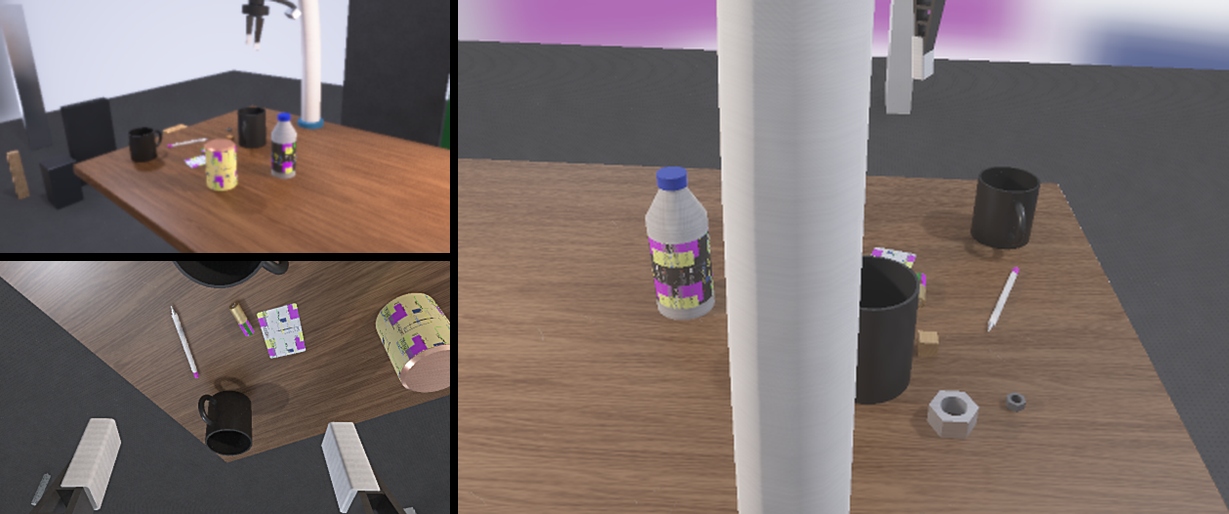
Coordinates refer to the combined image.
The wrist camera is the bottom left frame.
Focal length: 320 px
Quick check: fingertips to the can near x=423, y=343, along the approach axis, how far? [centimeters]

21.2 centimeters

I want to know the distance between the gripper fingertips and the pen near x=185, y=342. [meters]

0.359 meters

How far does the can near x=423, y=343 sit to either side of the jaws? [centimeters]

21.6 centimeters to the right

